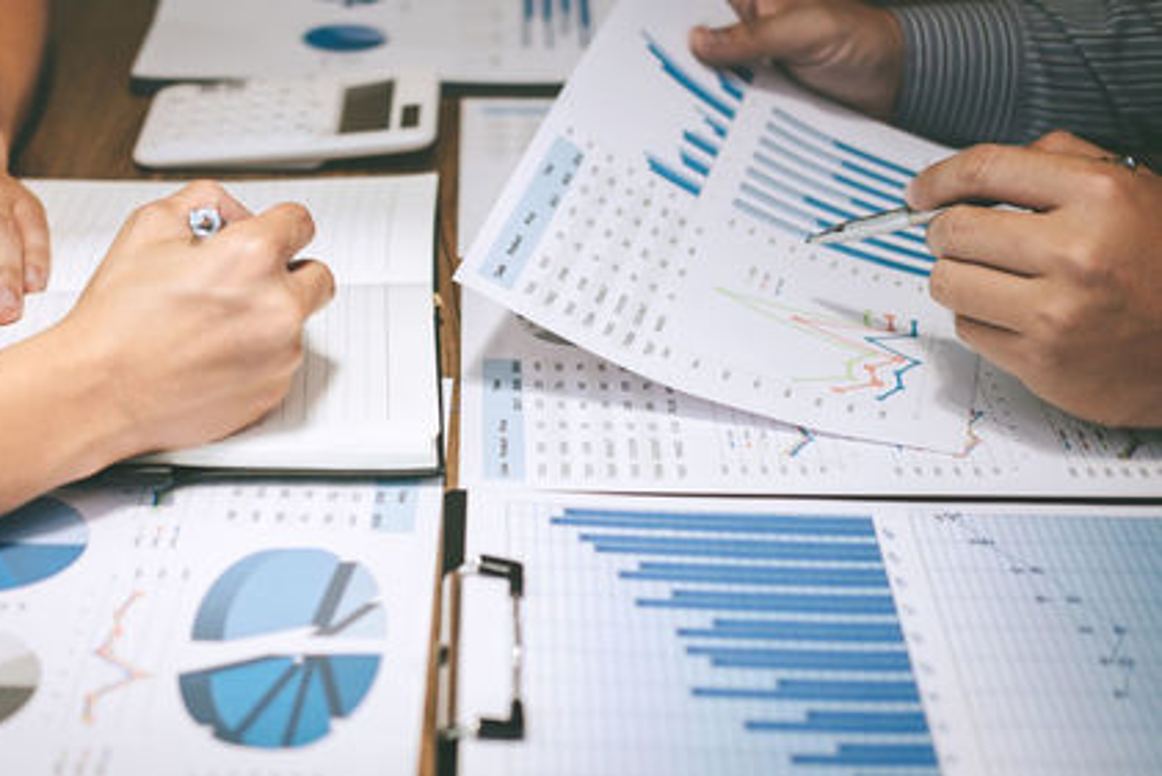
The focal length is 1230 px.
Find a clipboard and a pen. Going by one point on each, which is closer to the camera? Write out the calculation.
Clipboard: pixel (456, 639), depth ≈ 41.8 cm
Pen: pixel (901, 219), depth ≈ 50.6 cm
Compare the depths: 41.8 < 50.6
Closer: clipboard
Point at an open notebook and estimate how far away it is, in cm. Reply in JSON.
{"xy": [343, 341], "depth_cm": 49.3}
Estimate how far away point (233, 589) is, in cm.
43.1
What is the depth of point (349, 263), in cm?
53.0
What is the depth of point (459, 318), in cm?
54.5
